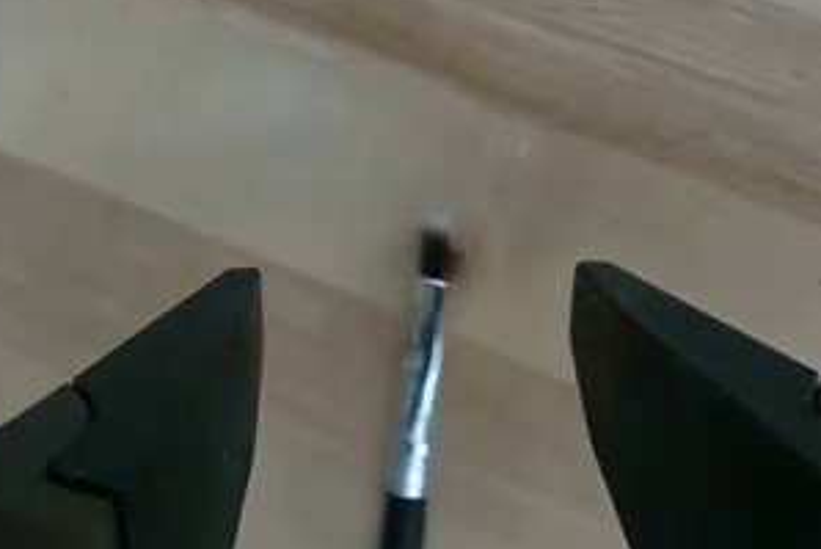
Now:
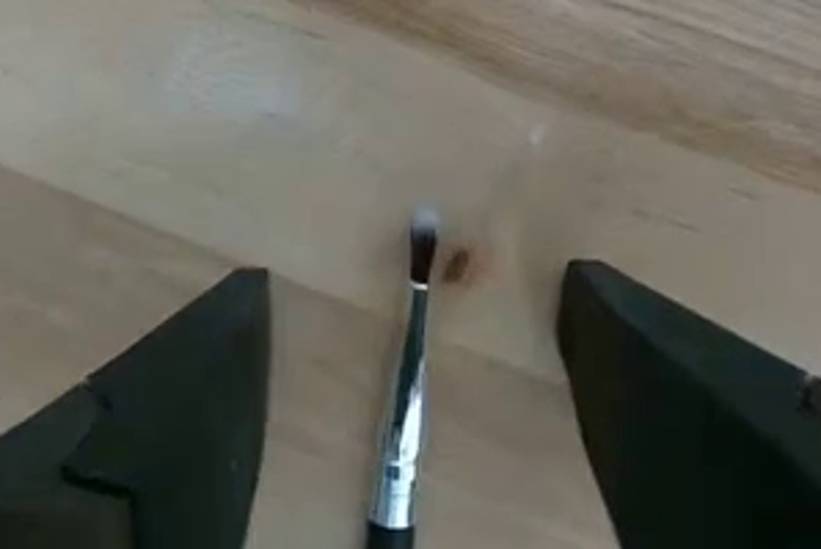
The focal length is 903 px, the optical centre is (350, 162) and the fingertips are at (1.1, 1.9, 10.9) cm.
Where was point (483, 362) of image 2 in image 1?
[487, 353]
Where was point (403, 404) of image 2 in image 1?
[415, 387]
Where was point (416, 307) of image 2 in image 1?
[433, 301]
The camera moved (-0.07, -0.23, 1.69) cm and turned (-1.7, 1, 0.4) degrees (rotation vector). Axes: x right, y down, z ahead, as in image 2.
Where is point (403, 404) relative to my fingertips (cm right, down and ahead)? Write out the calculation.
Same point in image 1: (415, 387)
Lens distortion: small
With the camera's turn undone = (415, 387) rotated by (1.7, -1, -0.4) degrees = (400, 358)
Parallax in y = 358 − 404 = -46 px
Pixels from centre = 358 − 162 = 196 px
Depth = (focal length × move down − pixels from centre × move ahead) / parallax = (903 × (-0.23) − 196 × 1.69) / (-46) = (-207.69 − 331.24) / (-46) = -538.93 / (-46) = 11.7 cm
Right of the camera = (x − centre x) × depth / focal length = (403 − 350) × 11.7 / 903 = 0.7 cm
Down from the camera = (y − centre y) × depth / focal length = (404 − 162) × 11.7 / 903 = 3.1 cm
From the fingertips = (right, down, depth) − fingertips = (0.7, 3.1, 11.7) − (1.1, 1.9, 10.9) = (-0.4, 1.2, 0.8) cm
Is that point where the fingertips would close? maybe
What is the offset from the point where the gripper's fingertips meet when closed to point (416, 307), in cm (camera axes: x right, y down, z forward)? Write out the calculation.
Same point in image 1: (433, 301)
Lens distortion: small
With the camera's turn undone = (433, 301) rotated by (1.7, -1, -0.4) degrees = (418, 273)
Parallax in y = 273 − 307 = -34 px
Pixels from centre = 273 − 162 = 111 px
Depth = (focal length × move down − pixels from centre × move ahead) / parallax = (903 × (-0.23) − 111 × 1.69) / (-34) = (-207.69 − 187.59) / (-34) = -395.28 / (-34) = 11.6 cm
Right of the camera = (x − centre x) × depth / focal length = (416 − 350) × 11.6 / 903 = 0.8 cm
Down from the camera = (y − centre y) × depth / focal length = (307 − 162) × 11.6 / 903 = 1.9 cm
From the fingertips = (right, down, depth) − fingertips = (0.8, 1.9, 11.6) − (1.1, 1.9, 10.9) = (-0.3, 0.0, 0.7) cm
Is that point where the fingertips would close? maybe
